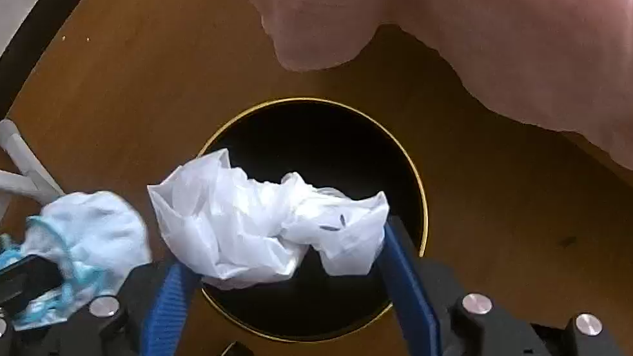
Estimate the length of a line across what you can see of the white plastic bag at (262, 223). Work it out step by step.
True span ≈ 2.9 cm
Opposite edges: (245, 286), (274, 183)
Apparent span = √((274 - 245)² + (286 - 183)²) = 107 px
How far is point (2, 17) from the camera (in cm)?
69.6
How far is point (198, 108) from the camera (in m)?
0.690
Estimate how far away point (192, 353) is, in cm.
58.3
